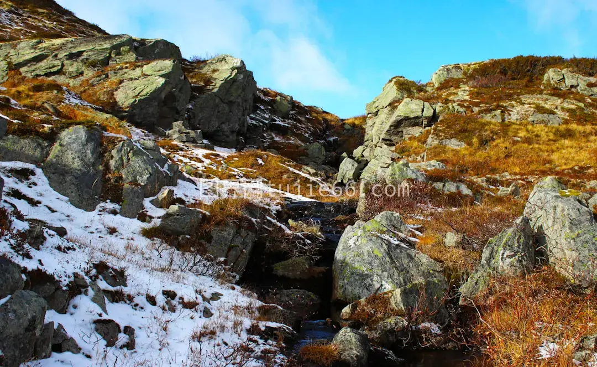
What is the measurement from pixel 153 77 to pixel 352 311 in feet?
121

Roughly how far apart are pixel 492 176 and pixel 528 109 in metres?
16.2

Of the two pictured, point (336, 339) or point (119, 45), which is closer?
point (336, 339)

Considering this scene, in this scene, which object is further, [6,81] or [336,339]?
[6,81]

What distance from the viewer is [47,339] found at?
5359 mm

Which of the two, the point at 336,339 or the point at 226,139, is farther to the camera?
the point at 226,139

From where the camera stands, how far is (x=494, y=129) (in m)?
34.9

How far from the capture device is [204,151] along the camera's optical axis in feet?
114

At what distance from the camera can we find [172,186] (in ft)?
52.7

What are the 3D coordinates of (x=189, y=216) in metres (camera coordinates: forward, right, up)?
(12.84, -4.26, -1.27)

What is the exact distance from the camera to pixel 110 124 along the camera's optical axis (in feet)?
101

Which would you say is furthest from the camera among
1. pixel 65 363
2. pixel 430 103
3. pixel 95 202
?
pixel 430 103

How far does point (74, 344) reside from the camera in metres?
5.81

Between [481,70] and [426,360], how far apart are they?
5165cm

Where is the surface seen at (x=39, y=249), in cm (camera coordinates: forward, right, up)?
(759, -597, -153)

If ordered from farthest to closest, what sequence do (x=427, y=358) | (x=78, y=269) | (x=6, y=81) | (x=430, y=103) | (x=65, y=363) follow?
1. (x=430, y=103)
2. (x=6, y=81)
3. (x=427, y=358)
4. (x=78, y=269)
5. (x=65, y=363)

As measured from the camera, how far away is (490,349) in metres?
7.64

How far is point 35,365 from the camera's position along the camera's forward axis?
5.02 meters

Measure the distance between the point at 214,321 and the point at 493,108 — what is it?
40470 millimetres

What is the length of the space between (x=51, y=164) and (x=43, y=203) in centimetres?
207

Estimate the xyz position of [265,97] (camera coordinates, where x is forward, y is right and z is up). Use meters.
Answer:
(61.31, -6.12, 15.96)

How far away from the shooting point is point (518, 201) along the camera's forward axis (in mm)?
19125

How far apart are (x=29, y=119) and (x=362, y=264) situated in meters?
15.2
